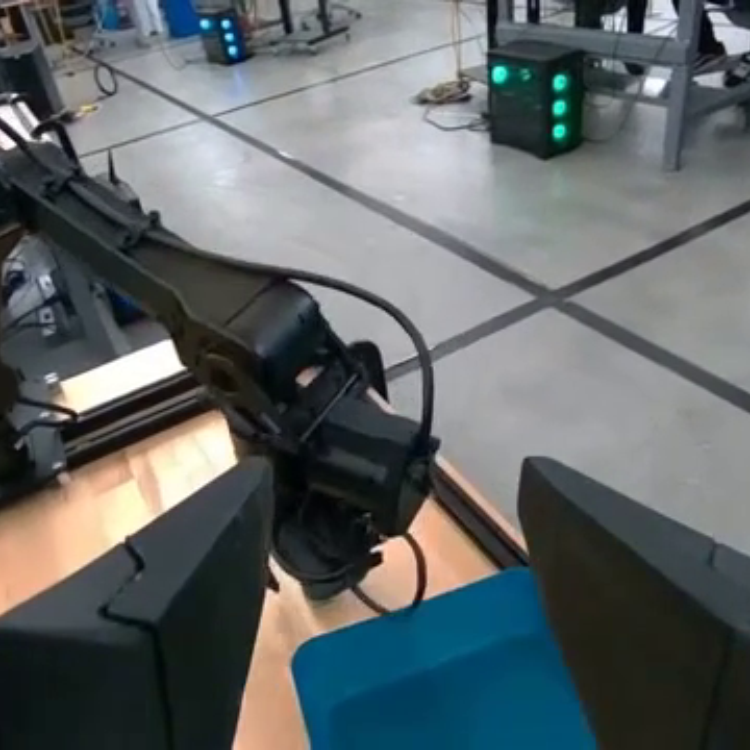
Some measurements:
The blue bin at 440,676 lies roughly 441 millimetres from the fingertips.
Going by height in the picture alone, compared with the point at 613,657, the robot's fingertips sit higher.
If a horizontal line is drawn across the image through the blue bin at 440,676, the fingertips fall above it.
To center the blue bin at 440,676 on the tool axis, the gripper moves 60 millimetres right and 328 millimetres down.
